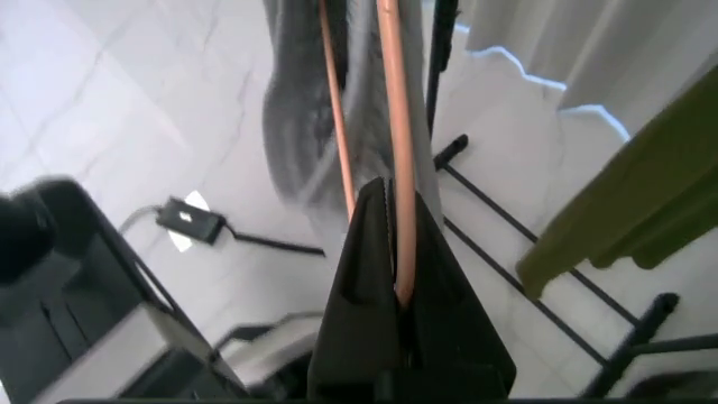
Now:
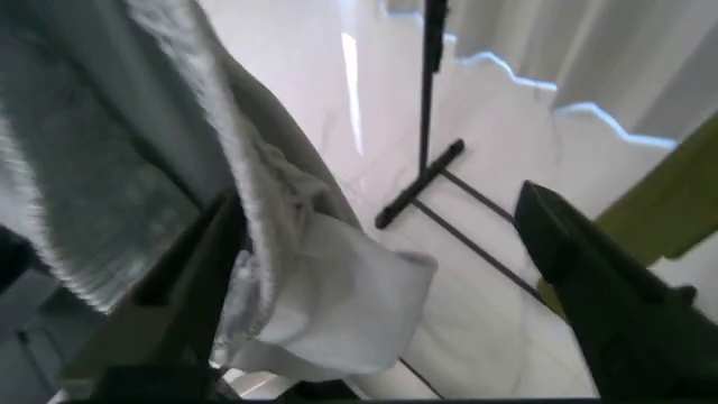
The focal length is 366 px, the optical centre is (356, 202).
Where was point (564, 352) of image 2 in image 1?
[547, 349]
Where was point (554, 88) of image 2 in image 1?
[563, 88]
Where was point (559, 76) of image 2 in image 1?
[569, 77]
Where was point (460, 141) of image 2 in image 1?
[464, 137]
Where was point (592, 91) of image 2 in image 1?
[601, 94]
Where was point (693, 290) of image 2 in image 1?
[675, 298]
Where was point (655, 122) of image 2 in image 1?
hidden
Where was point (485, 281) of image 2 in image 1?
[477, 275]
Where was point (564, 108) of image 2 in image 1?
[571, 109]
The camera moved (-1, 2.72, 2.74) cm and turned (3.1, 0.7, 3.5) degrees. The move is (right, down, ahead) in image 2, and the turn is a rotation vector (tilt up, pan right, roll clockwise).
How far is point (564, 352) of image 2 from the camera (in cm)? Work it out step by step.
In image 1: (547, 349)
Lens distortion: small
Corrected for the turn = (547, 349) rotated by (-3.1, -0.7, -3.5) degrees = (555, 359)
Parallax in x = 555 - 564 = -9 px, too small to triangulate
Depth ~ 91.7 cm
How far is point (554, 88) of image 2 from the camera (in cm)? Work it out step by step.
In image 1: (563, 88)
Lens distortion: small
Corrected for the turn = (563, 88) rotated by (-3.1, -0.7, -3.5) degrees = (547, 98)
Parallax in y = 98 - 88 = 10 px
Pixels from centre = 98 - 202 = -104 px
Depth = (focal length * move down - pixels from centre * move ahead) / parallax = (366 * 2.72 - (-104) * 2.74) / 10 = (995.52 - (-284.96)) / 10 = 1280.48 / 10 = 128.0 cm
